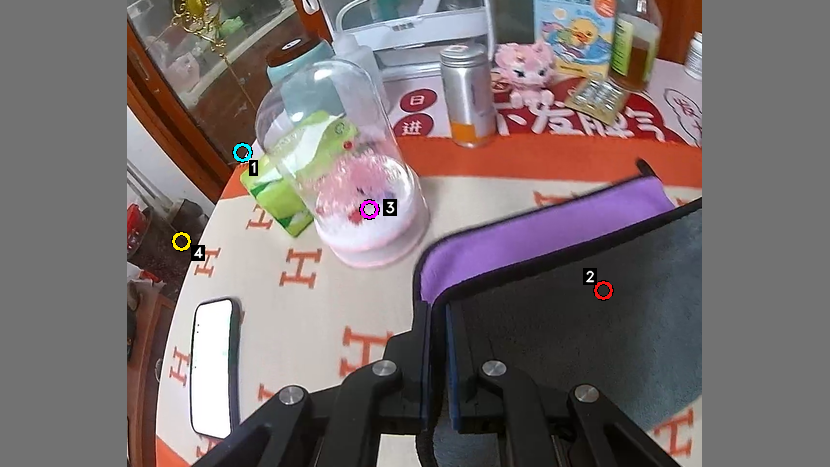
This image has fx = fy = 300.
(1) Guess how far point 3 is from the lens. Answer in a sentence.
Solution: The z-distance from the camera to point 3 is 252 mm.
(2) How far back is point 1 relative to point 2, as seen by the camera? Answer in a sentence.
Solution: Subtracting the depth of point 2 from that of point 1 gives 888 mm.
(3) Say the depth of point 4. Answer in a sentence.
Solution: Judging by eye, point 4 is 1039 mm from the camera.
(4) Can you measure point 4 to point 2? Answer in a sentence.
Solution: Point 4 and point 2 are 1465 mm apart.
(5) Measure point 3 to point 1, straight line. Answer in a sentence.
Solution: The actual distance between point 3 and point 1 is close to 1038 mm.
